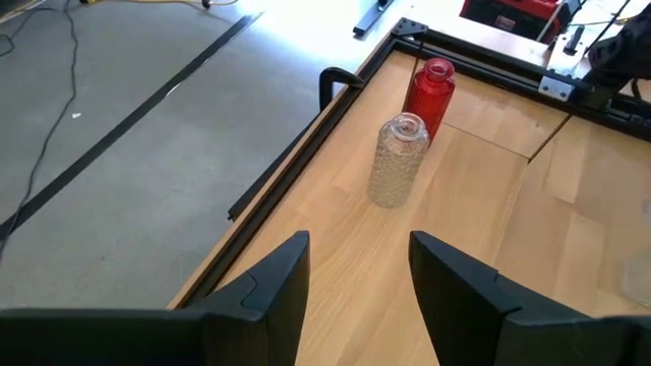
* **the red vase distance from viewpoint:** 0.389 metres
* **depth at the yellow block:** Not in frame
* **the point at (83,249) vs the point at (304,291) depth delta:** 1.225 metres
